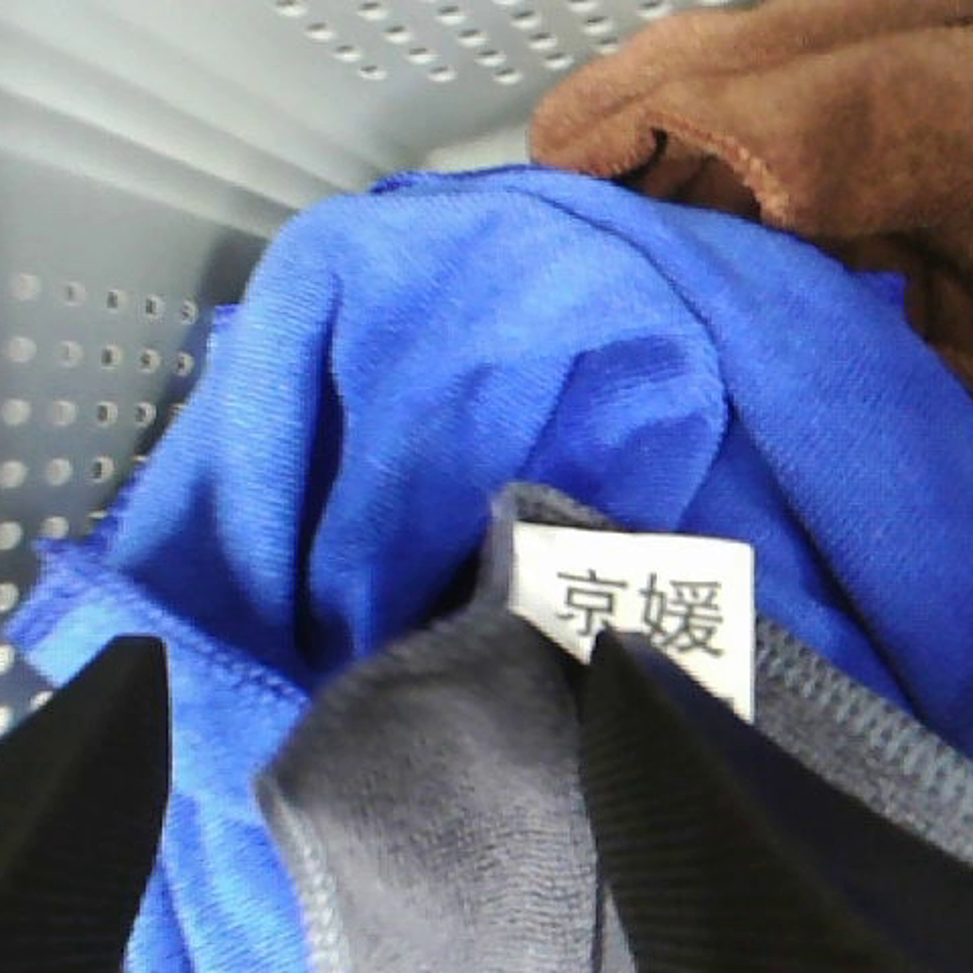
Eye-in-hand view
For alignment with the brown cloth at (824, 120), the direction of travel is right.
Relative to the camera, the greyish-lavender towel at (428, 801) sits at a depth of 0.14 meters.
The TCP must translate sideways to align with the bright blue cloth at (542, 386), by 0.03 meters right.
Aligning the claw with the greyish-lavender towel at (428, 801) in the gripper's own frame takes 0.01 meters right and 0.02 meters down.
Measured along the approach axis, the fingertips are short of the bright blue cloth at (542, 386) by 0.05 meters.
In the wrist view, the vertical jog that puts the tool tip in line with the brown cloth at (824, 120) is 0.06 meters up.
